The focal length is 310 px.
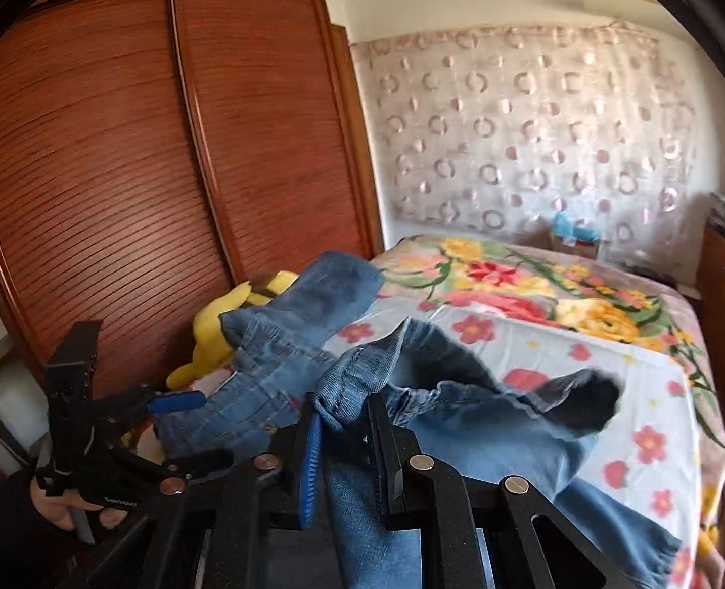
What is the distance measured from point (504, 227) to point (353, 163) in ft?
3.628

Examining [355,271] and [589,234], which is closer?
[355,271]

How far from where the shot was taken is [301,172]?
1049 mm

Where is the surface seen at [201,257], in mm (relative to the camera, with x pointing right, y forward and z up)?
(-450, 811, 115)

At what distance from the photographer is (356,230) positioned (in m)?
1.340

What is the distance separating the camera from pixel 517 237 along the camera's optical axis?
1806 mm

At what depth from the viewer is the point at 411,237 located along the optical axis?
57.30 inches

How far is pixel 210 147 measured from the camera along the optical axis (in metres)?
0.764

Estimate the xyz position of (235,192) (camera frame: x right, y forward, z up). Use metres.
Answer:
(-0.373, 0.865, 0.313)

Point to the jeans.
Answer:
(448, 434)

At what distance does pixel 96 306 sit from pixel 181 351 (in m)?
0.287

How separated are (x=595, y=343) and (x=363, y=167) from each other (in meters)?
1.179

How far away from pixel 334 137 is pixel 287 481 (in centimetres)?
127.9

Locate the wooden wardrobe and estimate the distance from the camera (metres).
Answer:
(120, 181), 0.579 metres

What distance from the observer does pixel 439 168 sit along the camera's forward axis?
6.255ft

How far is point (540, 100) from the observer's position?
4.371 ft

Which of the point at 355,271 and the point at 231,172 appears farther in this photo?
the point at 231,172

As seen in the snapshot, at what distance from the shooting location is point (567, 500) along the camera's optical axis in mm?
175

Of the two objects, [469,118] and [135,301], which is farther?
[469,118]
